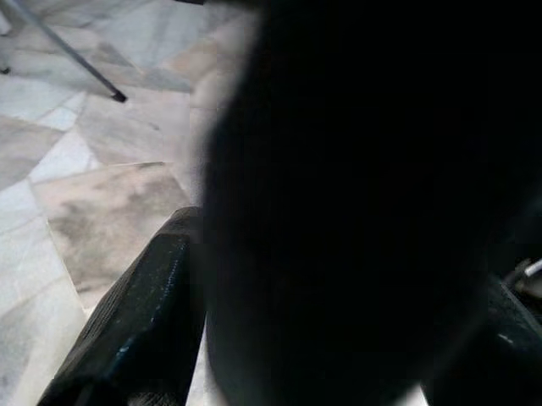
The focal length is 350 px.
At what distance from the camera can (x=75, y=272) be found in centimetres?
75.0

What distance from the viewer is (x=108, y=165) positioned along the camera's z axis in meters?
0.876

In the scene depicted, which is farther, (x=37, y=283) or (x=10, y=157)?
(x=10, y=157)

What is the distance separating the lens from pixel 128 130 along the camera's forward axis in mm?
923

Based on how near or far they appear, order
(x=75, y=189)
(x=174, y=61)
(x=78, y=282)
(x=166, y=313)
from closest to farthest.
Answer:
(x=166, y=313) < (x=78, y=282) < (x=75, y=189) < (x=174, y=61)

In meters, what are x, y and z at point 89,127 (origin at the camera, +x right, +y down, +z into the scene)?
(-0.513, -0.216, 0.934)

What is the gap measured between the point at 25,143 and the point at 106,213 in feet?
1.137

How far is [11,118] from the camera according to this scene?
959mm

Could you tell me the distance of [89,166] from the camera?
2.876 feet

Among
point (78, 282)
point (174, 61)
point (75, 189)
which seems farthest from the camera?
point (174, 61)

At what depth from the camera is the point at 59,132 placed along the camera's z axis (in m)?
0.931

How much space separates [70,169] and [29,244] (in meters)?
0.207

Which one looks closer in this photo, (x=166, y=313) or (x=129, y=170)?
(x=166, y=313)

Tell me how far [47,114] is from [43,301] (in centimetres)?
54.3

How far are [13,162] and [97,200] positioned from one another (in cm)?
28.0

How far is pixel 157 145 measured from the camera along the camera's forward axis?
898 mm

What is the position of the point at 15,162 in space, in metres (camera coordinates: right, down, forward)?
(-0.684, -0.113, 0.891)

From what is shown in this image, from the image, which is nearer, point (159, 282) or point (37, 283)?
point (159, 282)

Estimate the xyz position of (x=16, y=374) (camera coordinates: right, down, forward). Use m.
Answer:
(-0.502, 0.327, 0.662)

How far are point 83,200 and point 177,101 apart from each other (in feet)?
1.190

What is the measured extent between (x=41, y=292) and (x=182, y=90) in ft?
2.034

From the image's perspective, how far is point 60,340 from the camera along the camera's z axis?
2.252 ft

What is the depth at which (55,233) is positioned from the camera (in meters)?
0.795
